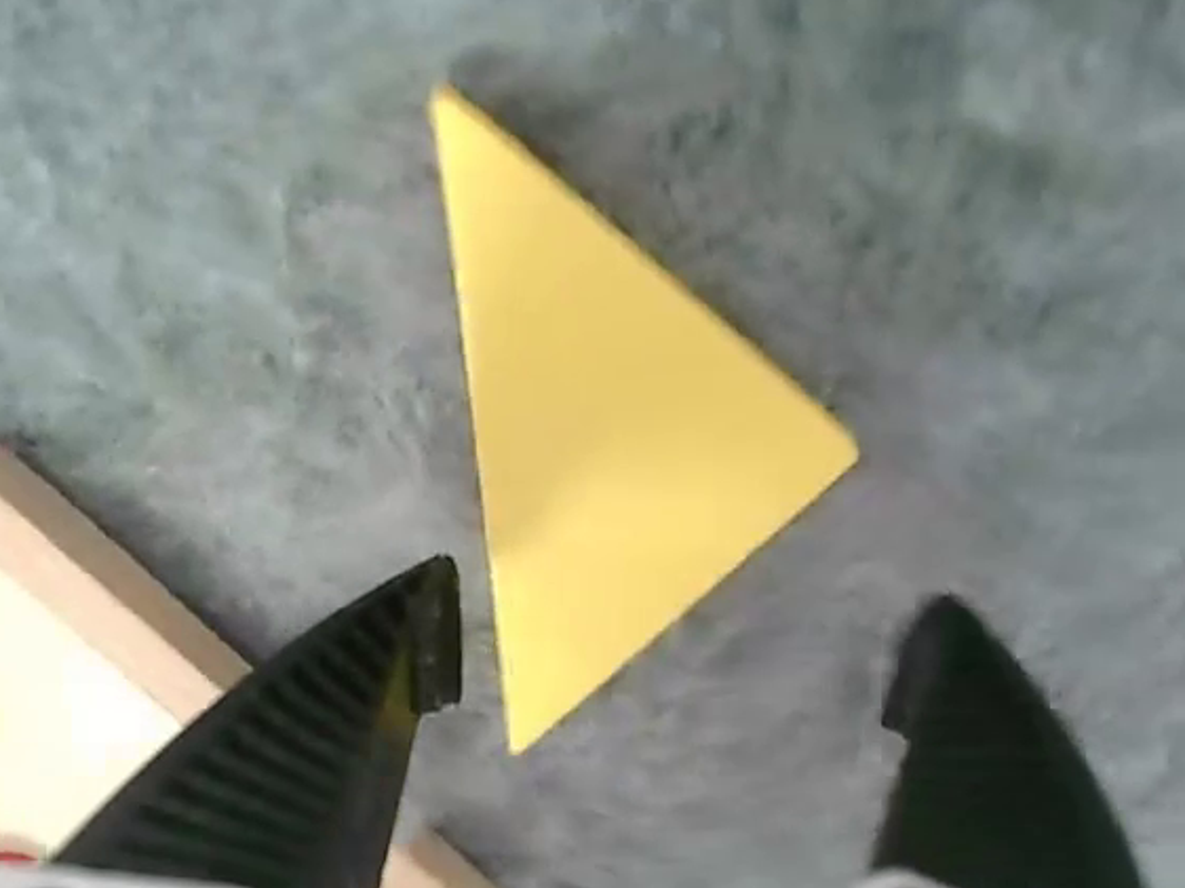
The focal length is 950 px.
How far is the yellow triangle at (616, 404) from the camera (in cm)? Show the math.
Actual size ≈ 4.2 cm
Opposite edges: (472, 422), (796, 382)
Size in the image = sqrt((796 - 472)^2 + (422 - 382)^2) = 326 px
Distance from the camera = focal length * actual size / size in the image = 950 * 4.2 / 326 = 12.2 cm
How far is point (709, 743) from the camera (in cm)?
15.7
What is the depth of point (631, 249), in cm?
11.5
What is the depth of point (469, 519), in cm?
13.9
